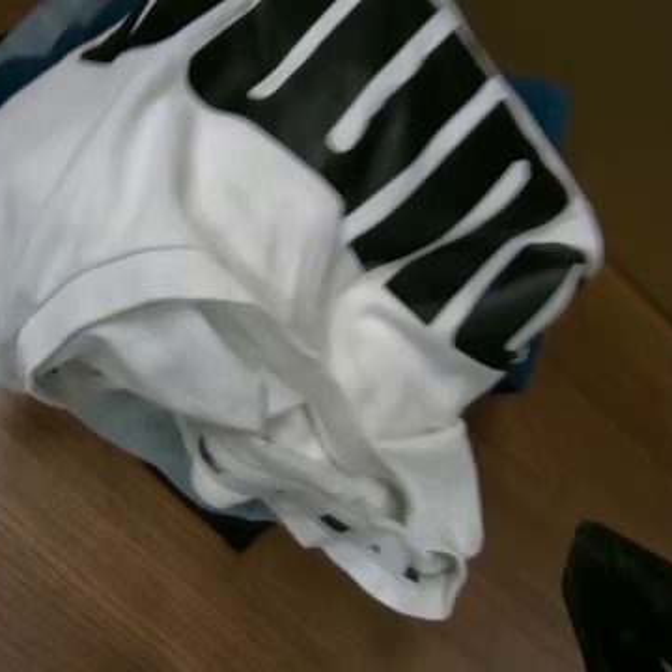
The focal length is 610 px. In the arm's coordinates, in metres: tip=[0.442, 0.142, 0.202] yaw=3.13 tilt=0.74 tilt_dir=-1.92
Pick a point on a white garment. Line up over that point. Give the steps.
White garment: at (154, 273)
Spot straight below the gripper: (142, 502)
Error right in the image ~ -0.015 m
Error up in the image ~ 0.067 m
Image right, in the arm's axes = (cos(yaw), sin(yaw)) = (cos(3.13), sin(3.13)) = (-1.000, 0.012)
Image up, in the arm's axes = (-sin(yaw), cos(yaw)) = (-0.012, -1.000)
Move = error right * image right + error up * image up = -0.015 * (-1.000, 0.012) + 0.067 * (-0.012, -1.000) = (0.014, -0.067) m
Target = tip + move = (0.442, 0.142) + (0.014, -0.067) = (0.456, 0.075) m
Length of the move = sqrt(0.014**2 + (-0.067)**2) = 0.068 m
Lined up before the move (within 0.02 m)? 0.068 >= 0.02, so no
